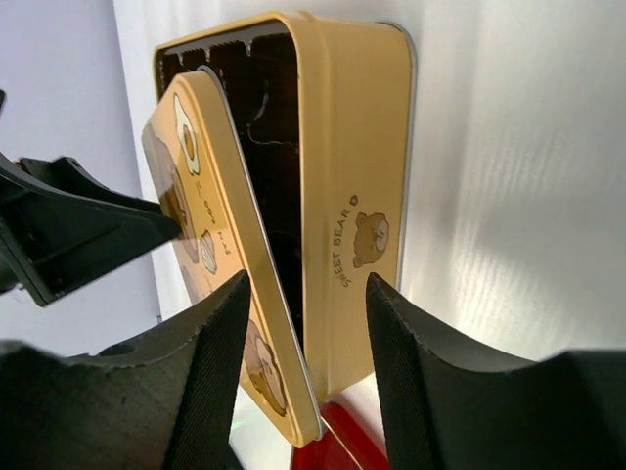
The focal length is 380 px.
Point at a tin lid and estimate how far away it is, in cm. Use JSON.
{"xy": [192, 144], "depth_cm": 16.2}
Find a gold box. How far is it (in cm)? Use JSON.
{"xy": [275, 136], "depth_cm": 17.9}
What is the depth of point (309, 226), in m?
0.146
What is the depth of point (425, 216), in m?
0.169
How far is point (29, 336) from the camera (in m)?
0.662
